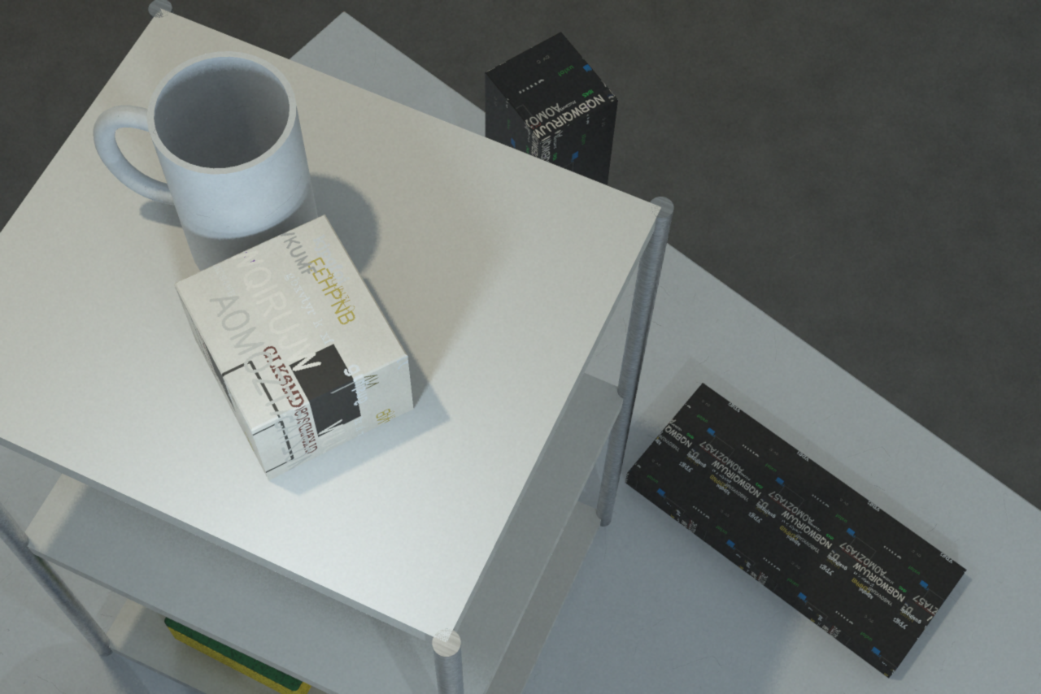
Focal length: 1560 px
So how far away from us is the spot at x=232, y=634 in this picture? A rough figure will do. 0.92 meters.
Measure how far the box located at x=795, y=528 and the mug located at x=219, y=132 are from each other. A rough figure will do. 0.61 meters.
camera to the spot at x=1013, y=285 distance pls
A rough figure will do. 2.02 meters.
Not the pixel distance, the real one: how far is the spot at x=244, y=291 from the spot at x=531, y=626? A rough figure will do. 0.53 meters.
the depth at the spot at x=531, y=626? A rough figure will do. 1.15 meters.
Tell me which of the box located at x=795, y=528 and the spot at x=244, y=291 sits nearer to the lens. The spot at x=244, y=291.
